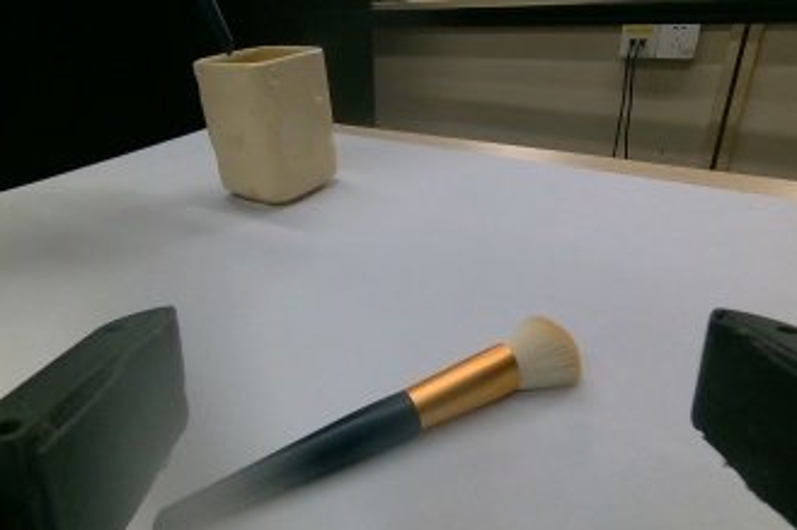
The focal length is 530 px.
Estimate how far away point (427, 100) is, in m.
1.689
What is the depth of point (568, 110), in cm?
147.3
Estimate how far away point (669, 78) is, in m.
1.303
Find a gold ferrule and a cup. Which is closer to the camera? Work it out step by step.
Gold ferrule: pixel (478, 381), depth ≈ 20.7 cm
Cup: pixel (262, 85), depth ≈ 37.2 cm
Depths: 20.7 < 37.2
Closer: gold ferrule
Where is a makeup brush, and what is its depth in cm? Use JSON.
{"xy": [534, 361], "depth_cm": 21.2}
